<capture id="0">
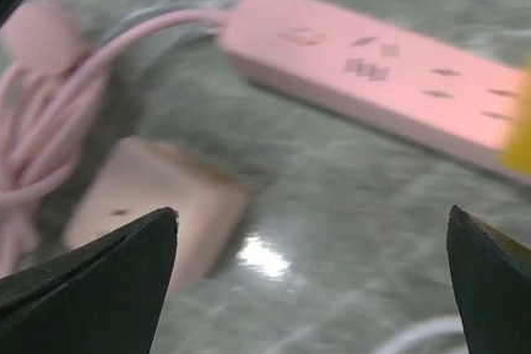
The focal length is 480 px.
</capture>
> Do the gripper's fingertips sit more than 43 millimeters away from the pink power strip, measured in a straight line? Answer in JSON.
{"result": true}
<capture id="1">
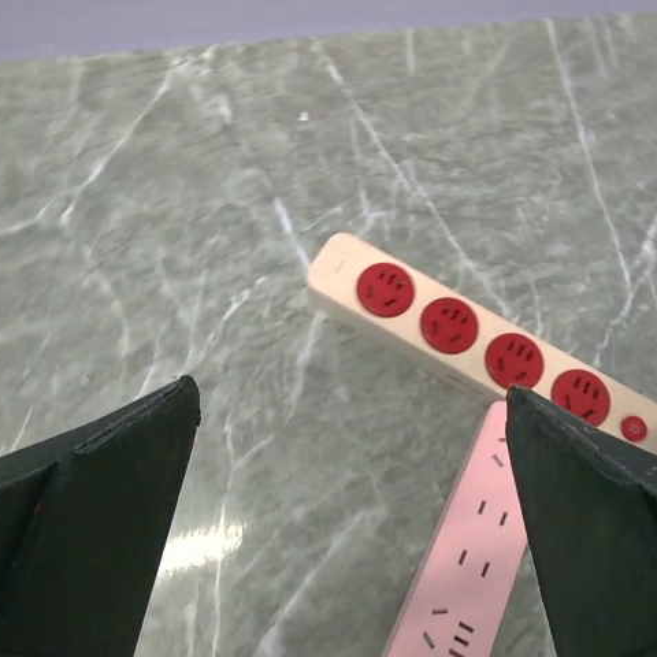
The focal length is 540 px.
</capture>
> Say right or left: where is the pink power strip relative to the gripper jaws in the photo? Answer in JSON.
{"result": "right"}
